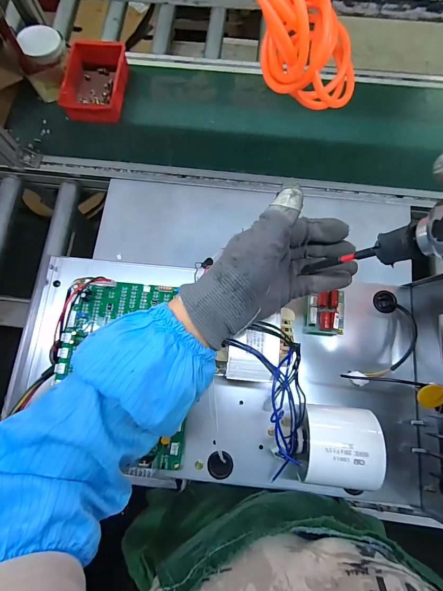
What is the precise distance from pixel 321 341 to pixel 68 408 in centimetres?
47.1

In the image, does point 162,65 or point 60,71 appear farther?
point 162,65

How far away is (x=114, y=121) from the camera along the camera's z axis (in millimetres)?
761

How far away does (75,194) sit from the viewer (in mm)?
752

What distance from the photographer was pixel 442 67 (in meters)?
0.768

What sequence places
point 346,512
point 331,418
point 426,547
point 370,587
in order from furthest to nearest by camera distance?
point 426,547 > point 346,512 > point 331,418 > point 370,587

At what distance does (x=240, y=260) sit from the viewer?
0.748 feet

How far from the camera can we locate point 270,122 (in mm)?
762

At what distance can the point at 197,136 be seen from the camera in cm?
76.7

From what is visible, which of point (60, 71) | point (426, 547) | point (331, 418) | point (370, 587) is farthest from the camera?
point (60, 71)

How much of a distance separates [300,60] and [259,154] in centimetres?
49.1

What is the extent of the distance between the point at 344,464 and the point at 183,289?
0.734ft

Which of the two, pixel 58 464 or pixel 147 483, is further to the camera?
pixel 147 483

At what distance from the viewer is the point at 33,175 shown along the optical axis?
2.510ft

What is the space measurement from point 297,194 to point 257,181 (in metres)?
0.535

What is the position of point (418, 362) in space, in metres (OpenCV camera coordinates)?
(0.245, 0.083, 0.383)

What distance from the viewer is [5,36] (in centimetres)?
66.0

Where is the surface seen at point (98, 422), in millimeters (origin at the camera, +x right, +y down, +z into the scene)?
(-87, 89, 217)

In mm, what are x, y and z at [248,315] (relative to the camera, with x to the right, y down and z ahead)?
(22, 17, 254)

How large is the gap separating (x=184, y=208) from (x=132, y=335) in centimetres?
53.4

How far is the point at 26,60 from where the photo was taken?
0.704m

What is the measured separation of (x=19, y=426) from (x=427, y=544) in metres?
0.659
